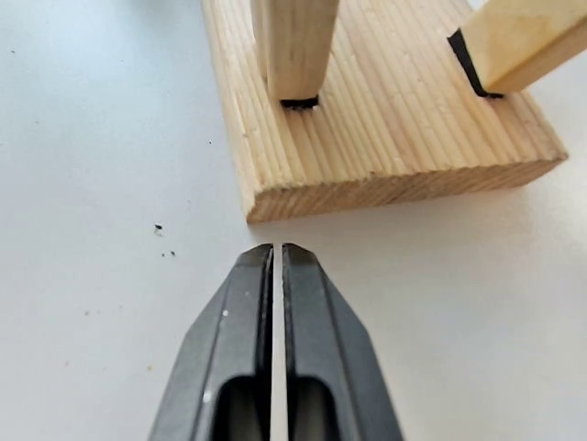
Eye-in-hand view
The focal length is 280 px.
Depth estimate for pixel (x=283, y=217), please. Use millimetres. ~114 millimetres.
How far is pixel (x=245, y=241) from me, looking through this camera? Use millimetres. ~109 millimetres.
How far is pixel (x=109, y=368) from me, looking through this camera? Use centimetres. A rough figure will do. ~9 centimetres.
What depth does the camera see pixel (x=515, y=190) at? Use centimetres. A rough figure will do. ~14 centimetres.
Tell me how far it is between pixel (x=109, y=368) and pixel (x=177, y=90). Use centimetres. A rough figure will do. ~12 centimetres.
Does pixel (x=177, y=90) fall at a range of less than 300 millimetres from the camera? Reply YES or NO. YES.
